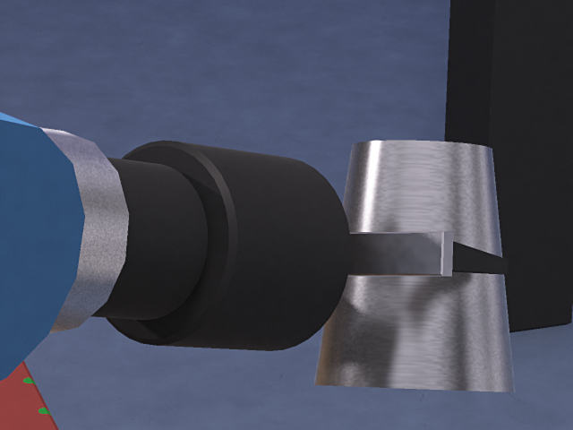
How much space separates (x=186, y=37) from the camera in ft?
11.049

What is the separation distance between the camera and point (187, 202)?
0.757 m

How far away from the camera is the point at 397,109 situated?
3141 millimetres

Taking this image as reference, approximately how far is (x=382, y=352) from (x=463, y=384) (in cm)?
2.9

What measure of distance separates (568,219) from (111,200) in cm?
185.7

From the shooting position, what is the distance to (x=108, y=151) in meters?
3.005

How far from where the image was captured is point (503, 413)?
2429mm

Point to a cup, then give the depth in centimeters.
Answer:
(421, 311), 85.1 centimeters

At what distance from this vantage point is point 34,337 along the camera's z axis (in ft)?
2.257

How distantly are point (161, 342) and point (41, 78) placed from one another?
2473mm

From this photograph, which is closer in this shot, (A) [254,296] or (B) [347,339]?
(A) [254,296]

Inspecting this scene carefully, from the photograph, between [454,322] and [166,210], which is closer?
[166,210]

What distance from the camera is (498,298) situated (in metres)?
0.868

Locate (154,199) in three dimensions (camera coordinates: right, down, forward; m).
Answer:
(-0.039, -0.005, 0.745)

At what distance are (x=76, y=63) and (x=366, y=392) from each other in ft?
3.144

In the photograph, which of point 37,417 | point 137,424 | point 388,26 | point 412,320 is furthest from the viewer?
point 388,26

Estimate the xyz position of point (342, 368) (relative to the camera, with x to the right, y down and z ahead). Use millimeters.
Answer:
(19, 52, 859)

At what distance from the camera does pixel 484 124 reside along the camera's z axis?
97.81 inches
